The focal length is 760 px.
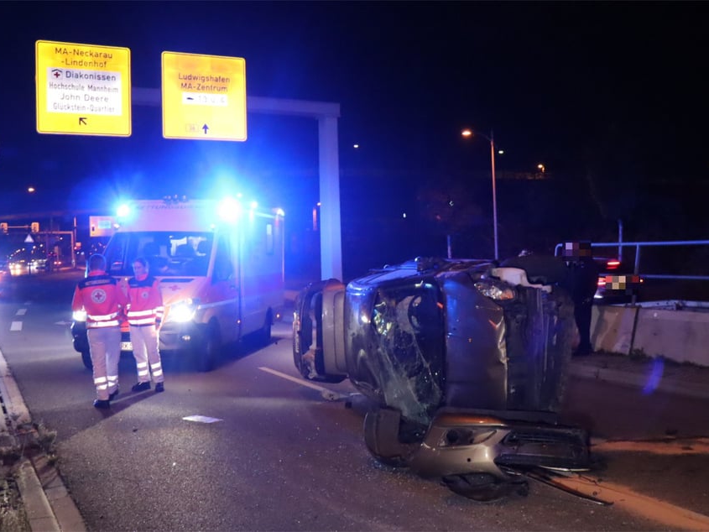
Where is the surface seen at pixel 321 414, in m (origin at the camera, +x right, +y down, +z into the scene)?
(-0.38, 1.75, 8.90)

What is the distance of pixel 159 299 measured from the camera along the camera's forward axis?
10366mm

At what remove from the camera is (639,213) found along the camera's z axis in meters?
41.0

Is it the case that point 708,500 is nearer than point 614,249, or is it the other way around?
point 708,500

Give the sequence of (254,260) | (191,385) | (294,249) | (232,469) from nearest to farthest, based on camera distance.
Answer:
(232,469) < (191,385) < (254,260) < (294,249)

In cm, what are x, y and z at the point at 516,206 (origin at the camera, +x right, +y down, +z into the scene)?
(1119, -415, 5222)

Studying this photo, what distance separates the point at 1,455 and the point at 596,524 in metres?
5.29

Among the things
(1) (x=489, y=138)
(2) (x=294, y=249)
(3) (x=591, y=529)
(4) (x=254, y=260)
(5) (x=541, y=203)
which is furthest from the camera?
(5) (x=541, y=203)

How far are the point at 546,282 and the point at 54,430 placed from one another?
5.48 metres

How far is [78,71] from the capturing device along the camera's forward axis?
48.1ft

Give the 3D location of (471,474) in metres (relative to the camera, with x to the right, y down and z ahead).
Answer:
(0.91, 1.62, 5.88)

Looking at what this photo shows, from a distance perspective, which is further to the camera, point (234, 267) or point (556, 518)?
point (234, 267)

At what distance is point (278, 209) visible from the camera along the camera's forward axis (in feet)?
50.7

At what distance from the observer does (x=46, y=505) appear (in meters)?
5.69

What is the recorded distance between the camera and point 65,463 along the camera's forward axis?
696 centimetres

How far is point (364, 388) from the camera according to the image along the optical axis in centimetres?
710

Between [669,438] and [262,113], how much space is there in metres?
11.7

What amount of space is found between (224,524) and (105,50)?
1173 centimetres

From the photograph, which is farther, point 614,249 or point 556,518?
point 614,249

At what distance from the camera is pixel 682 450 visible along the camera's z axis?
7.04 meters

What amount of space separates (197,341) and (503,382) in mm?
6664

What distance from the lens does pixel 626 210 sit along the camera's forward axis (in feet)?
126

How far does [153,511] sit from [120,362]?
7793 mm
